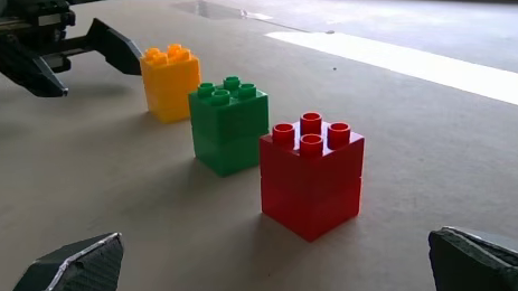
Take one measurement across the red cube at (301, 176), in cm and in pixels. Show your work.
Real size: about 4.2 cm
Endpoints: (261, 176), (361, 176)
Size in pixels = 361 - 261 = 100 px
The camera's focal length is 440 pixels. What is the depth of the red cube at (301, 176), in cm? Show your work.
Distance = focal length * real size / size in pixels = 440 * 4.2 / 100 = 18.5 cm
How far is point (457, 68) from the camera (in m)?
0.330
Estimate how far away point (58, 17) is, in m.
0.340
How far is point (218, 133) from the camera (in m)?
0.222
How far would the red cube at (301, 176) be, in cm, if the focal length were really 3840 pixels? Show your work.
Distance = focal length * real size / size in pixels = 3840 * 4.2 / 100 = 161.3 cm
